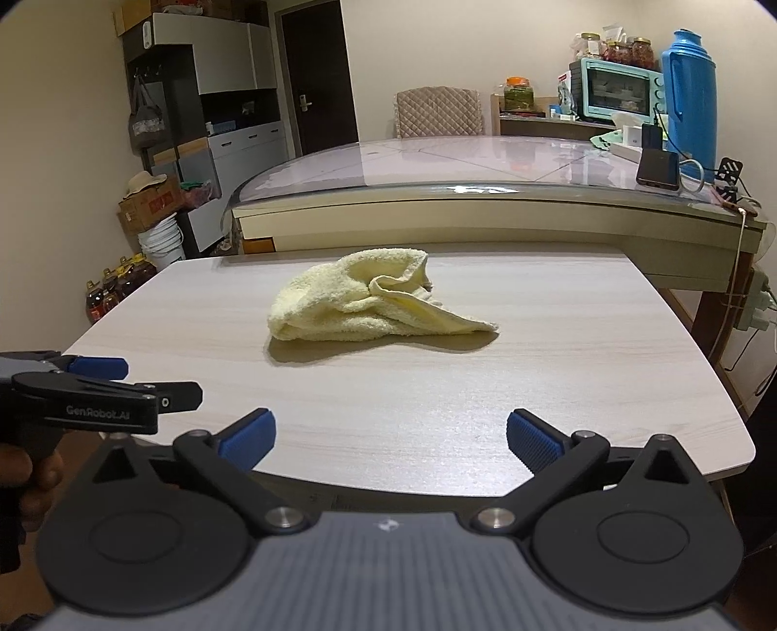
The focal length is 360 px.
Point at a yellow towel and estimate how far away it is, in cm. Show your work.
Location: (374, 303)
Edge pixels: (376, 249), (382, 336)
Size in the image = √((382 − 376)² + (336 − 249)²) = 87 px
True size ≈ 8.2 cm
Depth = focal length × true size ÷ size in the image = 360 × 8.2 ÷ 87 = 33.9 cm
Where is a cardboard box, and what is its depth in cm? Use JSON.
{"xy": [150, 207], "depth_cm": 182.5}
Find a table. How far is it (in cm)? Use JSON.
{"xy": [582, 379], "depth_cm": 25.7}
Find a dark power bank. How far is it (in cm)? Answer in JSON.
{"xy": [659, 170], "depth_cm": 42.9}
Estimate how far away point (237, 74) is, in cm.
227.2
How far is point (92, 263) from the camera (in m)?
1.654
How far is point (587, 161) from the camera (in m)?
0.590
